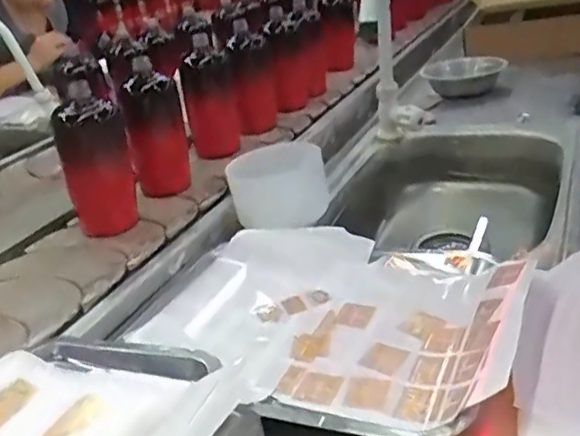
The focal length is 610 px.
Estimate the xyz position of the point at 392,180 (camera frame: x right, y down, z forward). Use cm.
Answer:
(18.5, -6.7, 111.2)

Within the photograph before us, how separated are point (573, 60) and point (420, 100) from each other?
1.341 feet

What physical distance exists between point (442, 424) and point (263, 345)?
19.6 cm

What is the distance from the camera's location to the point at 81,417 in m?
0.455

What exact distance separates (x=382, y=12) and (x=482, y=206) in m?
0.344

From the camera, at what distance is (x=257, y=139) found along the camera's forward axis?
3.586ft

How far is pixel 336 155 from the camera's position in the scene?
122.7cm

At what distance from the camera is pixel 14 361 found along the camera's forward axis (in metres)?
0.521

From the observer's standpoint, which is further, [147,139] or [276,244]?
[147,139]

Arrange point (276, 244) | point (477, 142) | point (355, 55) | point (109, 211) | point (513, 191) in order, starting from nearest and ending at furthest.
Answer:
1. point (276, 244)
2. point (109, 211)
3. point (513, 191)
4. point (477, 142)
5. point (355, 55)

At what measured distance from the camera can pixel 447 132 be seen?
1107mm

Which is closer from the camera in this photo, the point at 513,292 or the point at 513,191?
the point at 513,292

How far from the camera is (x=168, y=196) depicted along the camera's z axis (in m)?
0.882

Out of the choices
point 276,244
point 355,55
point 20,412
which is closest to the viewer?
point 20,412

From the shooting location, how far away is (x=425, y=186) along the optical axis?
1083 millimetres

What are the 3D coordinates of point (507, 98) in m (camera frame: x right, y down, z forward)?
(0.479, -0.264, 1.352)

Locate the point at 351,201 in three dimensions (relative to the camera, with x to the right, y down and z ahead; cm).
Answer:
(11.8, -3.2, 118.5)

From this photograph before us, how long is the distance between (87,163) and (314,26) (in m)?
0.713

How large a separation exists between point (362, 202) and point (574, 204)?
36.8 centimetres

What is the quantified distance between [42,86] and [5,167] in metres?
0.307

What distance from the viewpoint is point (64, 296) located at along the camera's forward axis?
2.225ft

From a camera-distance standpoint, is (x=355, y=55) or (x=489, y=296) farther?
(x=355, y=55)

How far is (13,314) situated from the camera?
2.156ft
